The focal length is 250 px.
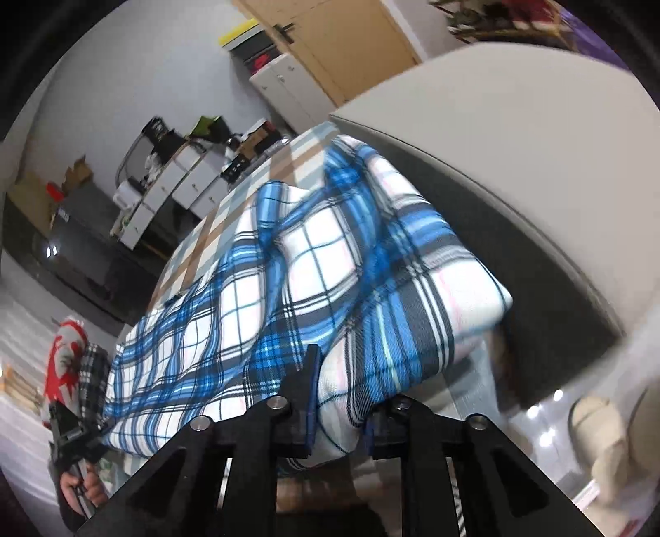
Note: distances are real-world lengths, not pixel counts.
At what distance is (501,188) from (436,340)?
0.242 ft

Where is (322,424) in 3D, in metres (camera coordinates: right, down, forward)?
(-0.004, 0.049, 0.081)

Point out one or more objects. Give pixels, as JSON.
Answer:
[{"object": "wooden door", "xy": [342, 46]}]

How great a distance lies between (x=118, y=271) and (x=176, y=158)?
1.050 metres

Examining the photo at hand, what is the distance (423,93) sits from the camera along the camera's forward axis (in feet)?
0.597

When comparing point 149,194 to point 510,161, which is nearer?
point 510,161

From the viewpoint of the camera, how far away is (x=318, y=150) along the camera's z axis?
38.3 cm

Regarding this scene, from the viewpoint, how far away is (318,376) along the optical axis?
89 mm

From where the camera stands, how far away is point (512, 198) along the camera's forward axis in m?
0.083

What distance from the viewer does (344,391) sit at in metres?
0.081

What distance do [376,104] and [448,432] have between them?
0.963ft

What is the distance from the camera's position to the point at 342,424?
80 mm

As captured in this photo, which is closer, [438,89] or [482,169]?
[482,169]

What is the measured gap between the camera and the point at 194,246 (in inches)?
21.42

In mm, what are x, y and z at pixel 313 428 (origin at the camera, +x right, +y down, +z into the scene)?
(-6, 43, 67)

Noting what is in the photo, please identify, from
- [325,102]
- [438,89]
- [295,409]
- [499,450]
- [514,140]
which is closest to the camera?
[499,450]

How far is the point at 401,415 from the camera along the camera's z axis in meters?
0.069

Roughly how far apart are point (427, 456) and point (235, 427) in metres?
0.055
